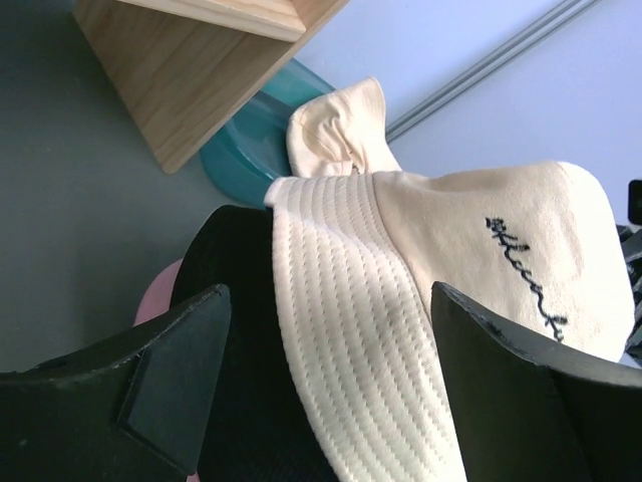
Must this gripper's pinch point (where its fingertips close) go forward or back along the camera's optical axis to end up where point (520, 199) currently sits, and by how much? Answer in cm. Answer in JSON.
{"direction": "forward", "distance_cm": 2.4}

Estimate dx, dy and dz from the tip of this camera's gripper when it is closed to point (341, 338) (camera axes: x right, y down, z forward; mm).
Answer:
(5, 21, 12)

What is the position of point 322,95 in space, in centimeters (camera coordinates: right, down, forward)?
(-0.6, -22.8, 61.2)

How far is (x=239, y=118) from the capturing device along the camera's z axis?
1.825 ft

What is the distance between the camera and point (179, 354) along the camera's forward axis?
0.100m

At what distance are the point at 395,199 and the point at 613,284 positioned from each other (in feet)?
0.335

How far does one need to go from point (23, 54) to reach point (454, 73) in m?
0.785

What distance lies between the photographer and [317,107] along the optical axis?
60.8 centimetres

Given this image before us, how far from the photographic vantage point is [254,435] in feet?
0.633

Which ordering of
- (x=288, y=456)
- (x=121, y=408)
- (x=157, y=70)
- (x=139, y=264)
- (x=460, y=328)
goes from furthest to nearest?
(x=157, y=70) > (x=139, y=264) > (x=288, y=456) > (x=460, y=328) > (x=121, y=408)

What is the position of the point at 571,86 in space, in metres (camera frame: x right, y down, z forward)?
(0.475, -0.300, 0.751)

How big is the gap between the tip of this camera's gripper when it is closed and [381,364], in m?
0.039

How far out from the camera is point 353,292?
0.544ft

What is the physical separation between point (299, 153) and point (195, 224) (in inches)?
9.16

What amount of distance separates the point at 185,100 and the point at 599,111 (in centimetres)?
74.1

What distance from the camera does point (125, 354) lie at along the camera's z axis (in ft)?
0.267

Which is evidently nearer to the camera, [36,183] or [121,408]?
[121,408]

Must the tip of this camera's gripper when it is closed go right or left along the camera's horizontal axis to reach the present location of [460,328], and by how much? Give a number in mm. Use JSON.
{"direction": "right", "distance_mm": 38}

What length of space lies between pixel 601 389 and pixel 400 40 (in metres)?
0.777

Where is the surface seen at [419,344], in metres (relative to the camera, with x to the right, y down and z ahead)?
(0.038, 0.042, 0.160)

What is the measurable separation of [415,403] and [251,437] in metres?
0.088

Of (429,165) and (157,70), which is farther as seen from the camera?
(429,165)

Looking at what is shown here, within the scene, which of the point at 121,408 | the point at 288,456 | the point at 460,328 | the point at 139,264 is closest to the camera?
the point at 121,408

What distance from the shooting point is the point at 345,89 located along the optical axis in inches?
23.97

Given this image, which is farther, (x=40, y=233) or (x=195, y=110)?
(x=195, y=110)

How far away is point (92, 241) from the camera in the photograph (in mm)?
325

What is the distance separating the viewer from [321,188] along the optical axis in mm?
212
